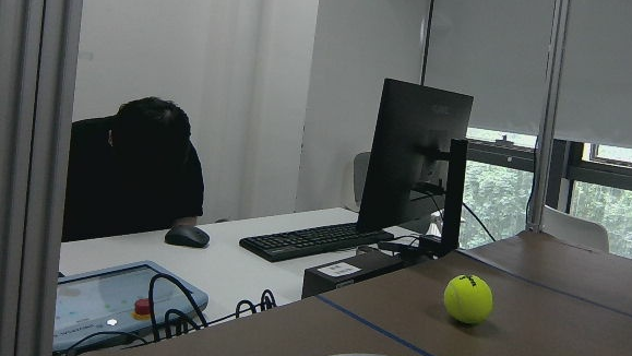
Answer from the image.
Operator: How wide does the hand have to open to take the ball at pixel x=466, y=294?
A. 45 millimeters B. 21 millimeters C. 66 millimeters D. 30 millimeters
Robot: C
